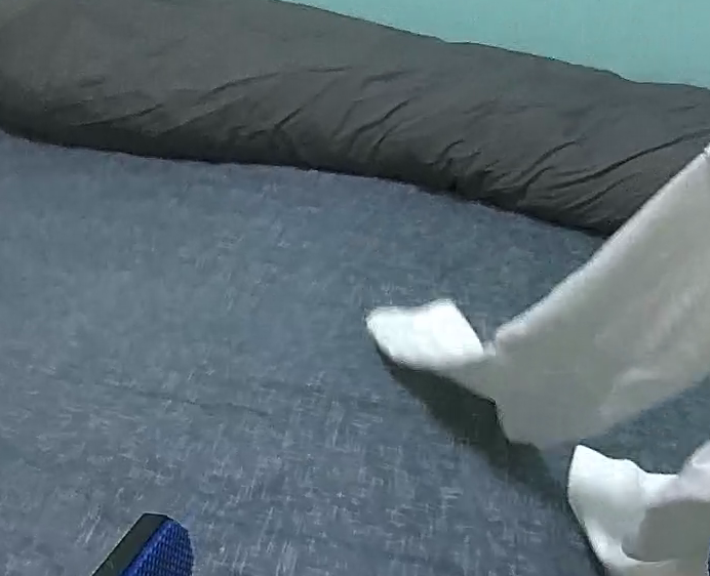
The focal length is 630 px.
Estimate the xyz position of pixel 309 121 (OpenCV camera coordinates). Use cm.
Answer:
(-6.4, -22.0, 81.8)

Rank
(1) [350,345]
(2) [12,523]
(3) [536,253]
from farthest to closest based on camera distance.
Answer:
(3) [536,253] → (1) [350,345] → (2) [12,523]

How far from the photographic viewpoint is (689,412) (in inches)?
21.79

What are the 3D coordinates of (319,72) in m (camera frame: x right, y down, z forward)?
(-0.053, -0.291, 0.821)

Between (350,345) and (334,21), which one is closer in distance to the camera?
(350,345)

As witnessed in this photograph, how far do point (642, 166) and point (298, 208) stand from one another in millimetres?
481

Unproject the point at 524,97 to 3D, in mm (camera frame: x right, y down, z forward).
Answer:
(236, -276, 855)

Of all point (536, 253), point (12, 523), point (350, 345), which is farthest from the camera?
point (536, 253)

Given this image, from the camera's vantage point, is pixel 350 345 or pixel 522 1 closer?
pixel 350 345

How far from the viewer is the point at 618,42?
3.102 ft

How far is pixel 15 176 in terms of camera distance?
765mm

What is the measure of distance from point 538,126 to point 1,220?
711 mm

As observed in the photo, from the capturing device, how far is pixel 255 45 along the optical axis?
0.836 meters

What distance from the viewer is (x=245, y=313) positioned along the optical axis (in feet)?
1.951

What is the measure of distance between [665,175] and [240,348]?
636 mm

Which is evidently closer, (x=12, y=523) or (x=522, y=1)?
(x=12, y=523)

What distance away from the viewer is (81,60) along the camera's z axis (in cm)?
79.5

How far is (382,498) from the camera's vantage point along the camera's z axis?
0.436 metres

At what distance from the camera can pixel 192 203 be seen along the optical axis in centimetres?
75.0

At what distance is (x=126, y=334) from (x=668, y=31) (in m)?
0.948

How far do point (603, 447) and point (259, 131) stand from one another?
58.0cm

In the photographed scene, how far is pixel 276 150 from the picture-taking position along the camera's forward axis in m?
0.836

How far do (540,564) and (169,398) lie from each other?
12.21 inches
